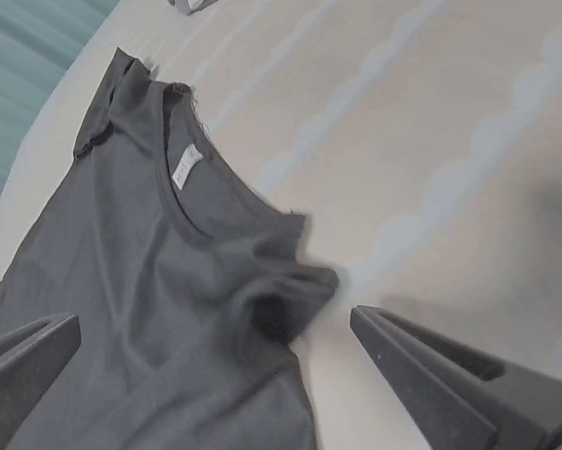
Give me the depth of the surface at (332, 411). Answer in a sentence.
I'd say 118 mm.

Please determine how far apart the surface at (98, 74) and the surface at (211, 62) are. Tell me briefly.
Around 490 mm, point to point.

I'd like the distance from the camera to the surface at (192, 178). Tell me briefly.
203 mm or so.

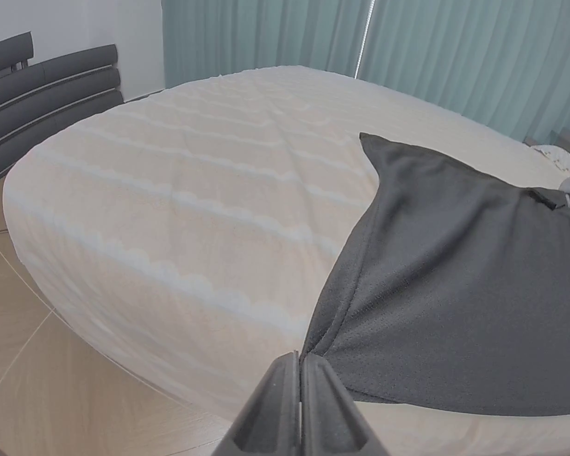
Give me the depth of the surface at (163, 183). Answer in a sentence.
I'd say 234 mm.

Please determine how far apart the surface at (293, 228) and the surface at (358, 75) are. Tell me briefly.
Around 1694 mm, point to point.

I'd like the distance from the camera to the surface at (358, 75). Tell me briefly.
1444 mm or so.

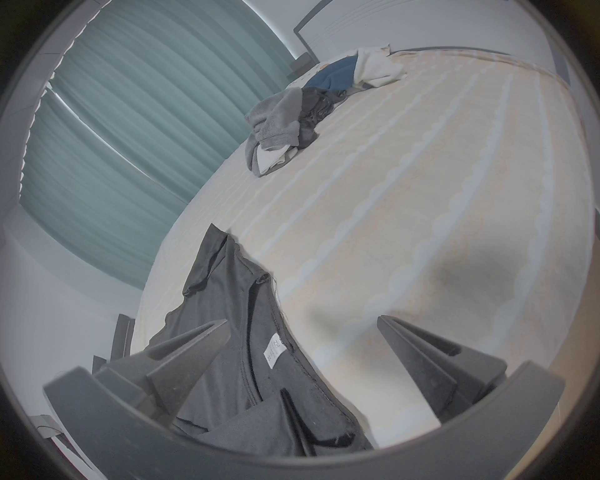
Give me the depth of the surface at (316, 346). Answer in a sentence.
I'd say 122 mm.

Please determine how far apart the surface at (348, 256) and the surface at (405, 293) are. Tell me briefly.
Around 60 mm, point to point.

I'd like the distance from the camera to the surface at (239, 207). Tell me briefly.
362 mm or so.

